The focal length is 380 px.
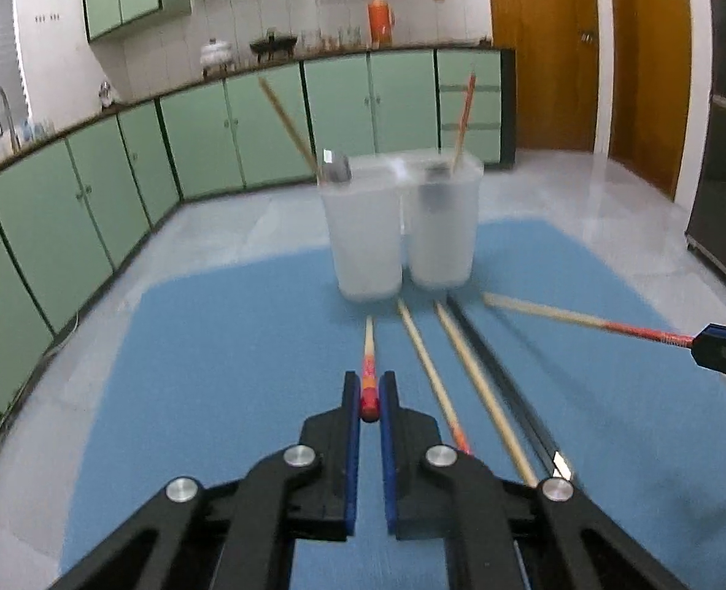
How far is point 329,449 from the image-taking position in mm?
85

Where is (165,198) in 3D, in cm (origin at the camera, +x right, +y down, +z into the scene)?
(-123.4, -60.0, 207.4)

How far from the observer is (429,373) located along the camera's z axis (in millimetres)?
296

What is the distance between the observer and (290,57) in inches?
78.40

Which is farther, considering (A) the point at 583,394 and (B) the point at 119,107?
(B) the point at 119,107

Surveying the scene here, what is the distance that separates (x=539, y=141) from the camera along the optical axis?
8.344 ft

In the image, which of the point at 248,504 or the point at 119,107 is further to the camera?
the point at 119,107

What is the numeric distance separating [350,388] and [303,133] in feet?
7.207

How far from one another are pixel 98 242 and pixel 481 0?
9.094 ft

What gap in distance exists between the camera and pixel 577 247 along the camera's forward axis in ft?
1.416

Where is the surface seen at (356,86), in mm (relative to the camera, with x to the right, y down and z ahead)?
(-41, -1163, 1884)

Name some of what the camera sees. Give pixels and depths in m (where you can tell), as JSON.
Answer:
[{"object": "blue mat", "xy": [219, 381], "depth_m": 0.314}, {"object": "chopstick", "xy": [369, 347]}]

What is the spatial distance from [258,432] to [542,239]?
40.7 cm

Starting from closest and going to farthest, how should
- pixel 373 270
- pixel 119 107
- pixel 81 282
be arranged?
1. pixel 373 270
2. pixel 81 282
3. pixel 119 107

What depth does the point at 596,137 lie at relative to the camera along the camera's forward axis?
2.473m

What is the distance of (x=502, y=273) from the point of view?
401 millimetres

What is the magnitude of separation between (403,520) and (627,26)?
3.294m

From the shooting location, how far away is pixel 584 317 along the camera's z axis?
31.5cm
